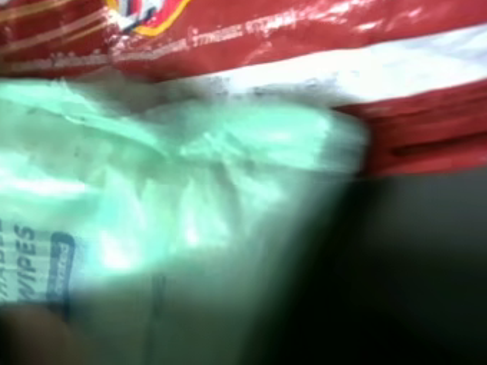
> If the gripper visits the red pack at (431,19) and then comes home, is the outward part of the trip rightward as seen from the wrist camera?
yes
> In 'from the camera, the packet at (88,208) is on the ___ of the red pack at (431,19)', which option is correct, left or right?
left
